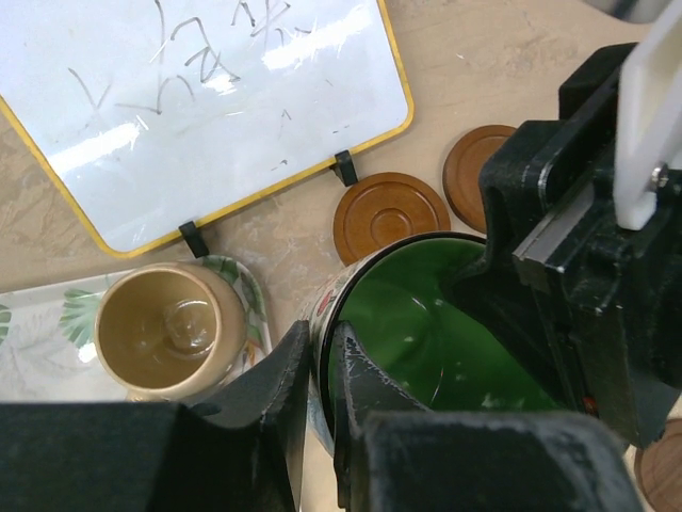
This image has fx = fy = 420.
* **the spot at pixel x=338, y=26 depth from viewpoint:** 33.9 centimeters
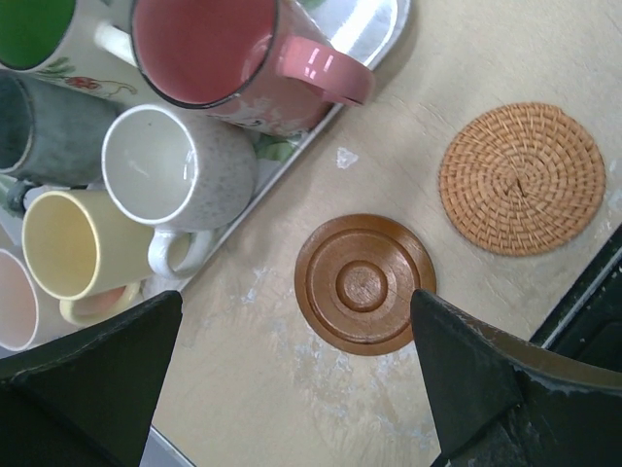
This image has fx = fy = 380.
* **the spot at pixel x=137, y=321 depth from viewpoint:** 11.2 centimeters
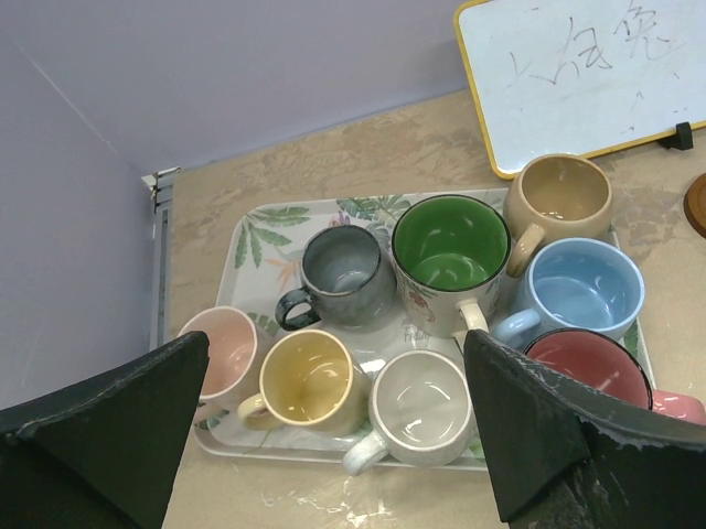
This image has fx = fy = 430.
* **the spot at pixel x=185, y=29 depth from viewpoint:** 50.4 centimeters
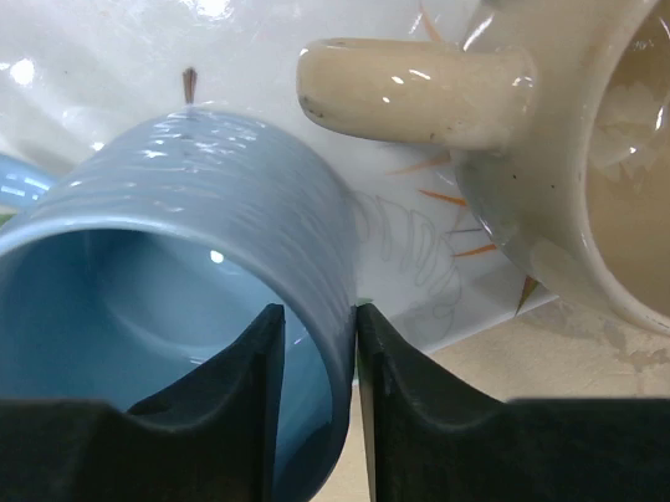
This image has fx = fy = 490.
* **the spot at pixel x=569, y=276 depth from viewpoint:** 9.9 centimeters
